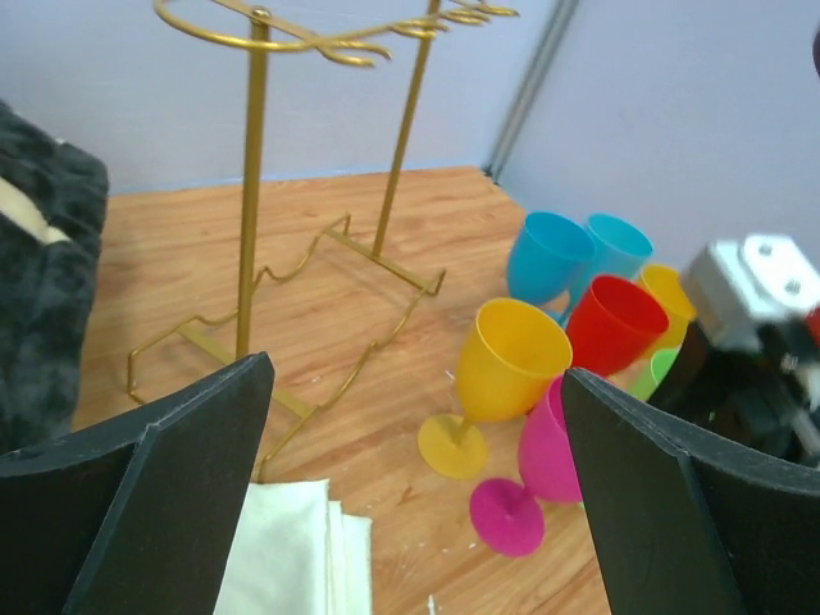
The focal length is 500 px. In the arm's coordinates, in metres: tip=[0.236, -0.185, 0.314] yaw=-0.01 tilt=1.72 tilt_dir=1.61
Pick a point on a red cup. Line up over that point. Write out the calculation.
Red cup: at (616, 338)
Where the gripper would land: below the image
Gap right in the image ~ 0.229 m
Gap up in the image ~ 0.233 m
Image right, in the arm's axes = (cos(yaw), sin(yaw)) = (cos(-0.01), sin(-0.01)) = (1.000, -0.010)
Image up, in the arm's axes = (-sin(yaw), cos(yaw)) = (0.010, 1.000)
Move = gap right * image right + gap up * image up = 0.229 * (1.000, -0.010) + 0.233 * (0.010, 1.000) = (0.231, 0.231) m
New position = tip + move = (0.236, -0.185) + (0.231, 0.231) = (0.467, 0.046) m
Length of the move = sqrt(0.231**2 + 0.231**2) = 0.327 m
Lined up before moving (within 0.02 m)? 0.327 >= 0.02, so no
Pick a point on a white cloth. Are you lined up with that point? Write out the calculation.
White cloth: at (300, 554)
Where the gripper would land: below the image
Gap right in the image ~ -0.011 m
Gap up in the image ~ 0.057 m
Image right, in the arm's axes = (cos(yaw), sin(yaw)) = (cos(-0.01), sin(-0.01)) = (1.000, -0.010)
Image up, in the arm's axes = (-sin(yaw), cos(yaw)) = (0.010, 1.000)
Move = gap right * image right + gap up * image up = -0.011 * (1.000, -0.010) + 0.057 * (0.010, 1.000) = (-0.010, 0.057) m
New position = tip + move = (0.236, -0.185) + (-0.010, 0.057) = (0.226, -0.128) m
Length of the move = sqrt((-0.010)**2 + 0.057**2) = 0.058 m
Lined up (within 0.02 m)? 0.058 >= 0.02, so no
